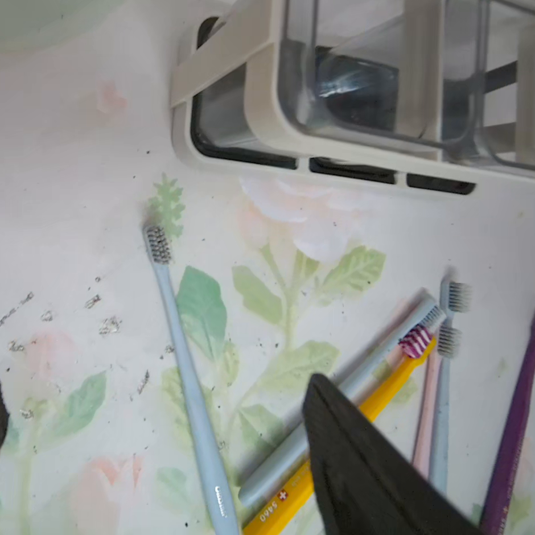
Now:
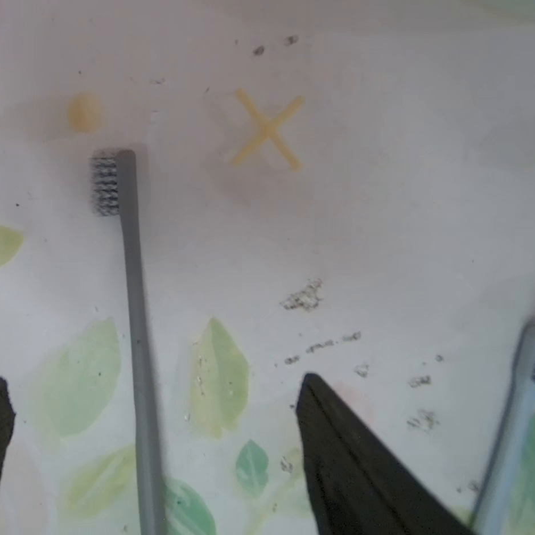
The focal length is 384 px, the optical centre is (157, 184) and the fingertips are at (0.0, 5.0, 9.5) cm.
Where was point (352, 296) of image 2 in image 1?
[11, 268]
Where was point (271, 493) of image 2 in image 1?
[26, 441]
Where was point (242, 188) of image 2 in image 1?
out of view
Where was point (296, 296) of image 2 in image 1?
out of view
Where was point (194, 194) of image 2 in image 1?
out of view
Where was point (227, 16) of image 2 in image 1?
out of view
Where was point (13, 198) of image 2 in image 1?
out of view
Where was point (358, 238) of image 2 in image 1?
out of view
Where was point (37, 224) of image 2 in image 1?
out of view
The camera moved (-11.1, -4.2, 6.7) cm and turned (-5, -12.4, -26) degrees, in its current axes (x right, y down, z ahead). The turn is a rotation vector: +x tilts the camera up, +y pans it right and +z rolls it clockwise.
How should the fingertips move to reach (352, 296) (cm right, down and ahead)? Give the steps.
Same point in image 1: (11, 268)
Lens distortion: small
Without the rotation = (11, 268) rotated by (5, 12.4, 26) degrees = (86, 181)
Disparity in x = 86 - 352 = -266 px
Pixels from centre = 86 - 157 = -71 px
Depth = (focal length * move right - pixels from centre * move ahead) / disparity = (384 * (-11.1) - (-71) * 6.7) / (-266) = (-4262.4 - (-475.7)) / (-266) = -3786.7 / (-266) = 14.2 cm
Right of the camera ≈ 7.2 cm
Down from the camera ≈ 3.9 cm
From the fingertips = (right, down, depth) - fingertips = (7.2, 3.9, 14.2) - (0.0, 5.0, 9.5) = (7.2, -1.1, 4.7) cm
Would the fingertips close on that exact spot? no
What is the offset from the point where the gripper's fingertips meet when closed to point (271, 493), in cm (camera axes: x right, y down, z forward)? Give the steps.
Same point in image 1: (26, 441)
Lens distortion: small
Without the rotation = (26, 441) rotated by (5, 12.4, 26) degrees = (35, 325)
Disparity in x = 35 - 271 = -236 px
Pixels from centre = 35 - 157 = -122 px
Depth = (focal length * move right - pixels from centre * move ahead) / disparity = (384 * (-11.1) - (-122) * 6.7) / (-236) = (-4262.4 - (-817.4)) / (-236) = -3445 / (-236) = 14.6 cm
Right of the camera ≈ 4.4 cm
Down from the camera ≈ 11.1 cm
From the fingertips = (right, down, depth) - fingertips = (4.4, 11.1, 14.6) - (0.0, 5.0, 9.5) = (4.4, 6.1, 5.1) cm
Would the fingertips close on that exact spot? no
